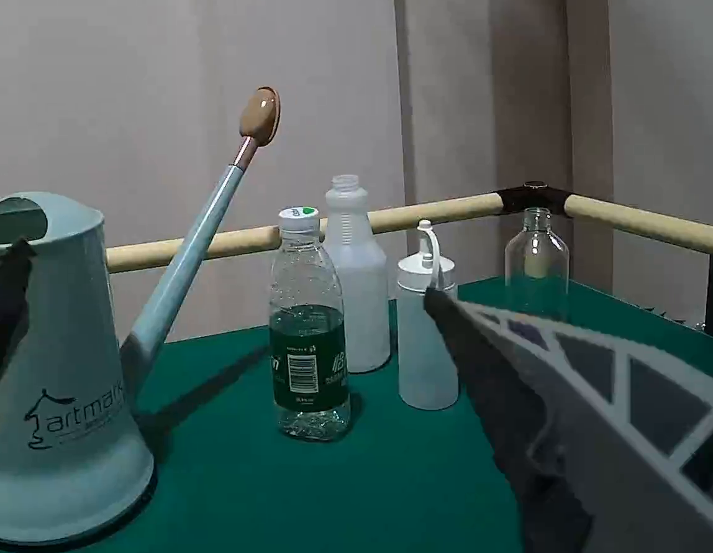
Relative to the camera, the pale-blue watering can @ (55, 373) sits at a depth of 36.7cm.
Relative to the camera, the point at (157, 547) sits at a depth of 39.8cm.
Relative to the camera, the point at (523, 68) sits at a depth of 208.2cm.
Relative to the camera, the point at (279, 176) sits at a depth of 156.9cm.
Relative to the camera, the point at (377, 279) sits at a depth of 59.6cm.
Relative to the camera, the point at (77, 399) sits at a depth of 37.9cm.
